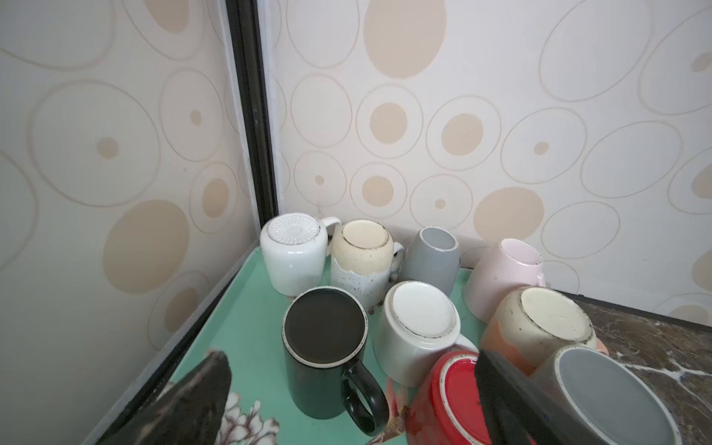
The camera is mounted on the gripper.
1. Please tell me the depth of the point at x=597, y=43 as seen from the camera.
29.2 cm.
2. Nearer to camera: the point at x=168, y=274, or the point at x=456, y=379?
The point at x=456, y=379.
3. The point at x=137, y=310 vs the point at x=328, y=116: is the first one farther from the camera? (Y/N)
N.
4. The point at x=198, y=104: more than 47 cm from the lens or not? (Y/N)
N.
5. From the camera, how far is the point at x=595, y=24?
28.5 cm.
